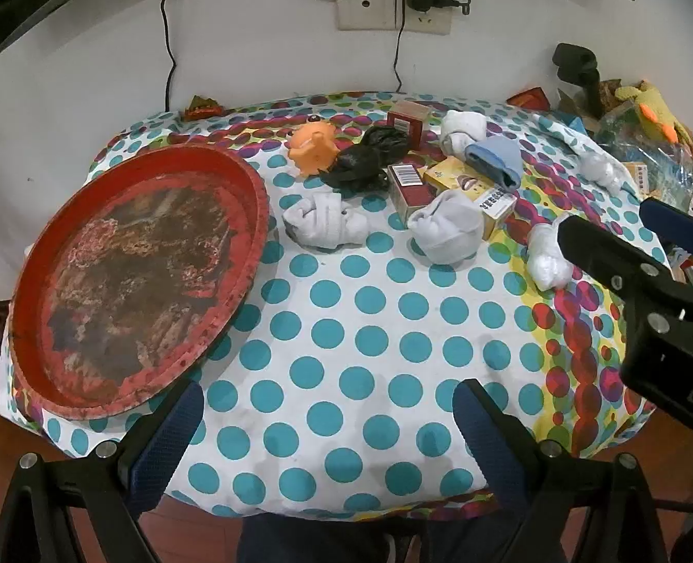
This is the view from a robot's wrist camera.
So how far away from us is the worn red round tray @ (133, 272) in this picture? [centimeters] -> 26.8 cm
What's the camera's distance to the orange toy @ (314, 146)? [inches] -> 11.6 in
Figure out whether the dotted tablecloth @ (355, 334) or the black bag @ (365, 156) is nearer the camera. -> the dotted tablecloth
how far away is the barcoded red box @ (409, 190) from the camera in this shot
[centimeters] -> 27.9 cm
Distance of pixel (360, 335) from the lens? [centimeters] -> 23.4 cm
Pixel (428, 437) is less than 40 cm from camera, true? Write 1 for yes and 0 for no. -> 1
